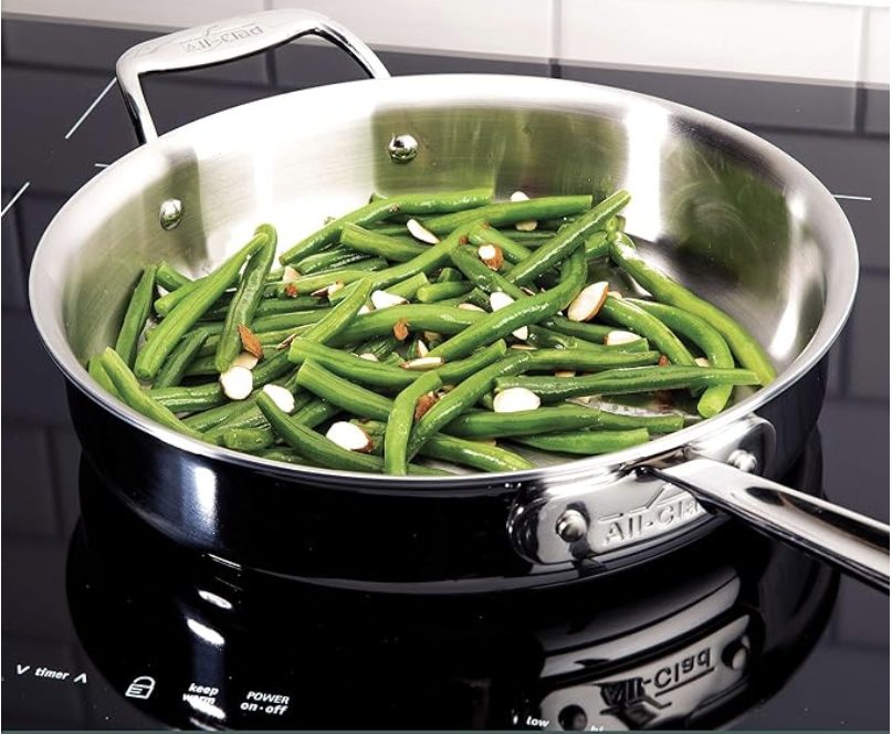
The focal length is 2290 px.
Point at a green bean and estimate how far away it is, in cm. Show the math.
Position in the image: (630, 380)
Edge pixels: (497, 387), (756, 376)
Size in the image = sqrt((756 - 497)**2 + (387 - 376)**2) = 259 px
Real size ~ 8.8 cm
Distance = focal length * real size / size in the image = 2290 * 8.8 / 259 = 77.8 cm
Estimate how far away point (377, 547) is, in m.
0.679
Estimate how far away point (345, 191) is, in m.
0.909
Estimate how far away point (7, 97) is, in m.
1.012
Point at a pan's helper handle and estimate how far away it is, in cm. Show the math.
Position in the image: (229, 50)
Edge pixels: (118, 76), (344, 28)
Size in the image = sqrt((344 - 118)**2 + (76 - 28)**2) = 231 px
Real size ~ 8.8 cm
Distance = focal length * real size / size in the image = 2290 * 8.8 / 231 = 87.2 cm
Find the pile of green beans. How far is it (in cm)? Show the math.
Position in the image: (431, 338)
Edge pixels: (88, 360), (746, 333)
Size in the image = sqrt((746 - 88)**2 + (360 - 333)**2) = 659 px
Real size ~ 23.3 cm
Distance = focal length * real size / size in the image = 2290 * 23.3 / 659 = 81.0 cm
